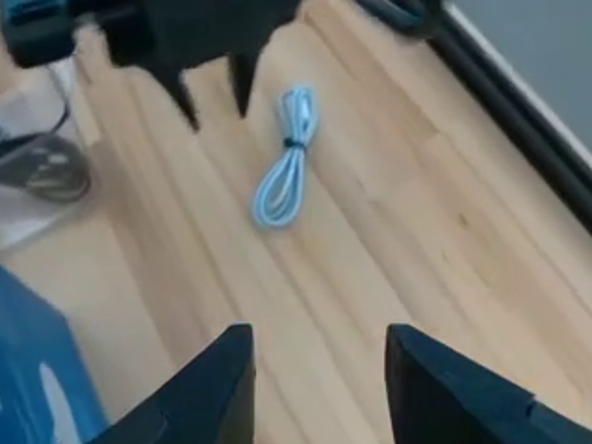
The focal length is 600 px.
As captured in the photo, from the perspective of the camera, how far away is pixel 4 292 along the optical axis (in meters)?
0.29

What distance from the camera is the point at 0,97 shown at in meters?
0.46

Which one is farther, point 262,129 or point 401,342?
point 262,129

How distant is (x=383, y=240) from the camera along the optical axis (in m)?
0.40

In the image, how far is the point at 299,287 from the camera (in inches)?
15.15

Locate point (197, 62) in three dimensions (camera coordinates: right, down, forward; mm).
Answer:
(-42, -67, 256)

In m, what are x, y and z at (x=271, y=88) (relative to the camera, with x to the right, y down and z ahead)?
(-0.019, -0.100, 0.457)

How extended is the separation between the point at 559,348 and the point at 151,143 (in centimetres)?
30.3

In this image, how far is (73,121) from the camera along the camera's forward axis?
449 mm

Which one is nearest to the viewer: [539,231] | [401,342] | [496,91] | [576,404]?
[401,342]

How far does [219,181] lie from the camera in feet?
1.38

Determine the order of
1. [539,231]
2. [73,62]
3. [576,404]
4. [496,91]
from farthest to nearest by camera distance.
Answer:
[73,62] → [496,91] → [539,231] → [576,404]

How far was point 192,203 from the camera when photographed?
0.41 m

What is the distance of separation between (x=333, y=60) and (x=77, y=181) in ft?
0.69

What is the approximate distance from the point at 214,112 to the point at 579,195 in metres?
0.26

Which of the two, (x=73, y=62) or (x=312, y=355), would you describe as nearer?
(x=312, y=355)

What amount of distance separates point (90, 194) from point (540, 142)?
310 mm

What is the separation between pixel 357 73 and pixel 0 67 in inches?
11.08

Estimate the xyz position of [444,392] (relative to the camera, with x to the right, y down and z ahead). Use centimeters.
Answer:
(1.9, 2.2, 7.9)

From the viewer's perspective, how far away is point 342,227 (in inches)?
15.85

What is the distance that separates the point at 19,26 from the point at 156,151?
17.2 centimetres

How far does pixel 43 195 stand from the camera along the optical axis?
1.330ft

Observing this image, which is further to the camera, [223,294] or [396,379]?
[223,294]
